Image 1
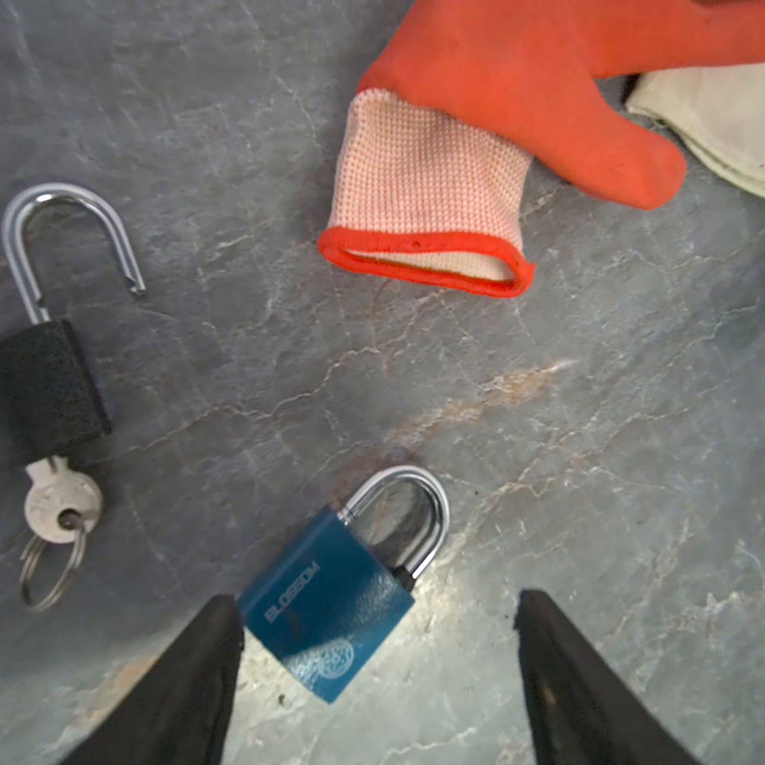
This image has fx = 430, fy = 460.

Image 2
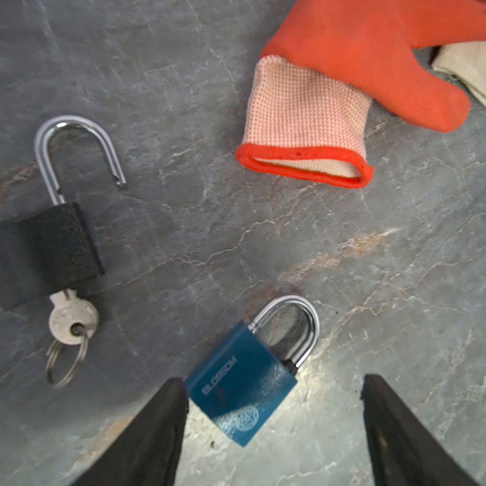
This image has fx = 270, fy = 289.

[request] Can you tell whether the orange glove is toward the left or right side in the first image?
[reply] Right.
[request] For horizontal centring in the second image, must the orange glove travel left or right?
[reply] Left.
